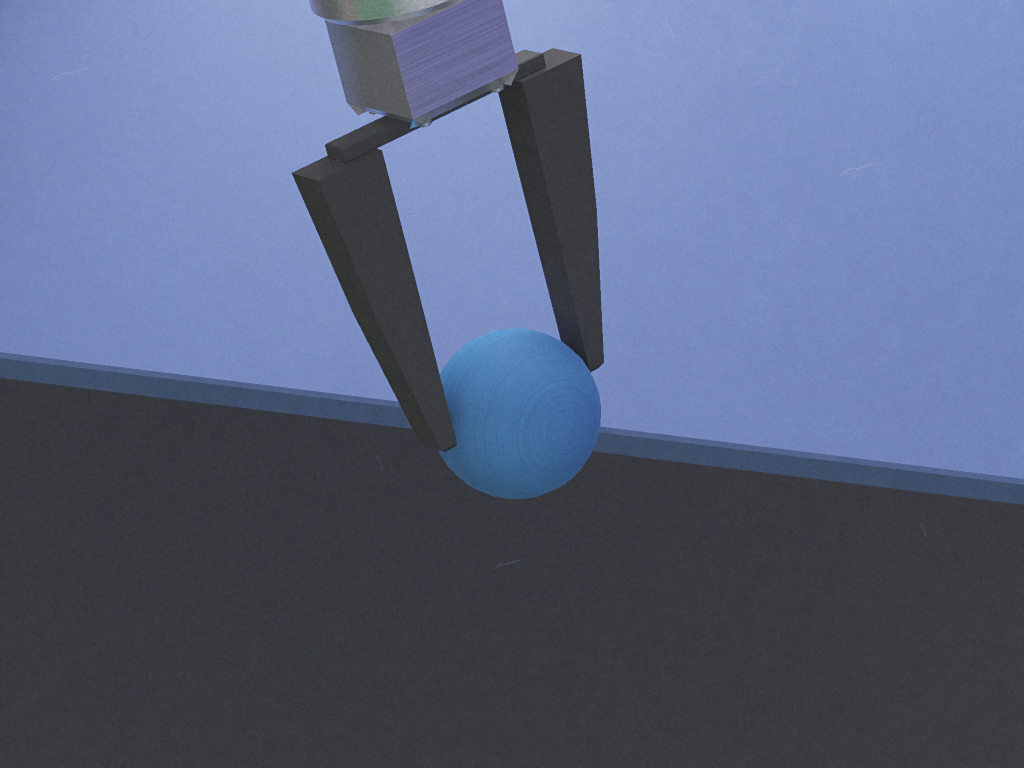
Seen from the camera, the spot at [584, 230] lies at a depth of 1.21 m.
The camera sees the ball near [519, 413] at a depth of 1.19 m.
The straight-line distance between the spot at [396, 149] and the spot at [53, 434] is 0.71 m.
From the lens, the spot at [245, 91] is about 1.43 m away.
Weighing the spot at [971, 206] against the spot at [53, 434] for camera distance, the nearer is the spot at [971, 206].
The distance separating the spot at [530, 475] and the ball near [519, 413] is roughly 0.03 m.
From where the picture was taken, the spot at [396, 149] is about 1.42 m away.
